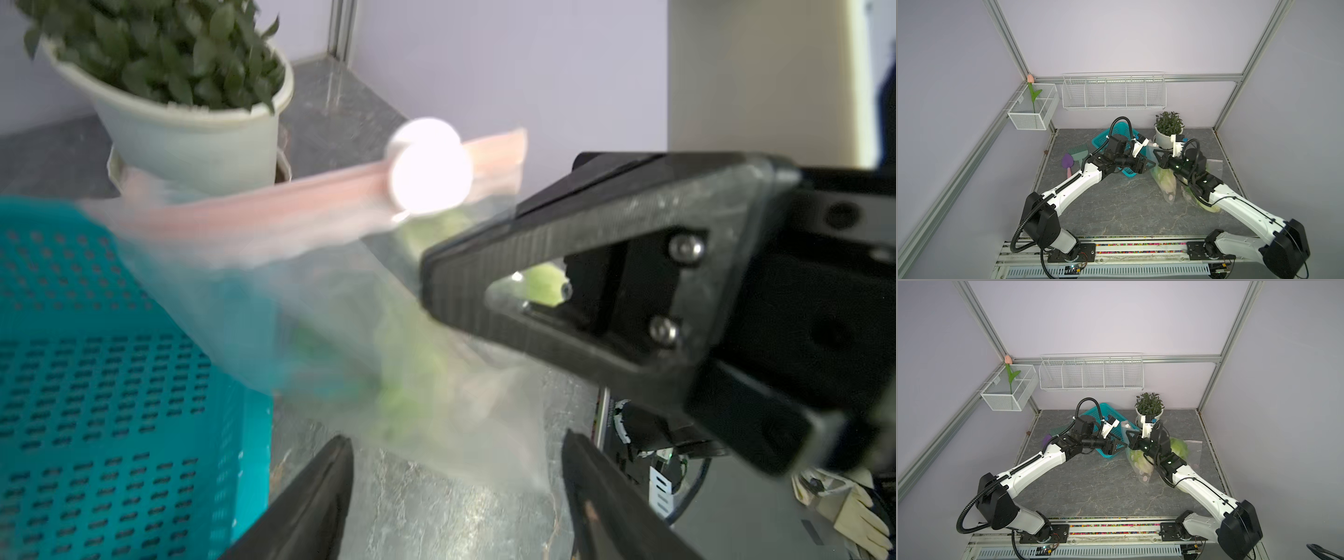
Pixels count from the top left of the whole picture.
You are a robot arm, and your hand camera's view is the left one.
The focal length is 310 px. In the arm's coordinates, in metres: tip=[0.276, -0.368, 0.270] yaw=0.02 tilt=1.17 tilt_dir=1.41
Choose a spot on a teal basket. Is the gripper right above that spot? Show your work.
Teal basket: pixel (121, 388)
Spot straight below the gripper: (340, 507)
Gap right in the image ≈ -0.189 m
Gap up in the image ≈ 0.070 m
Image right, in the arm's axes = (cos(yaw), sin(yaw)) = (cos(0.02), sin(0.02)) = (1.000, 0.020)
Image up, in the arm's axes = (-sin(yaw), cos(yaw)) = (-0.020, 1.000)
Move = gap right × image right + gap up × image up = -0.189 × (1.000, 0.020) + 0.070 × (-0.020, 1.000) = (-0.190, 0.066) m
New position = tip + move = (0.276, -0.368) + (-0.190, 0.066) = (0.086, -0.302) m
Length of the move = √((-0.190)² + 0.066²) = 0.201 m
Lined up (within 0.02 m)? 0.201 ≥ 0.02, so no
